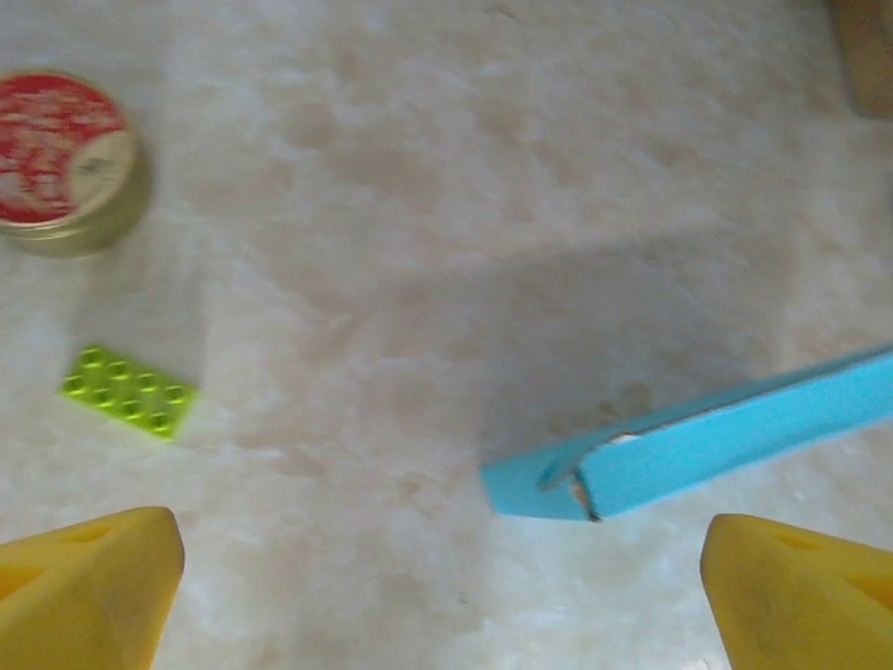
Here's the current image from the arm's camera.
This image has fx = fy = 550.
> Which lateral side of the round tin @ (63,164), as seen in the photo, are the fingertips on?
Right.
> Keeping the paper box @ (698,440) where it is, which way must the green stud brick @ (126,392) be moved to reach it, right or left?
Right.
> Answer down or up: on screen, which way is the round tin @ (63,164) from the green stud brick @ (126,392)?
Up.
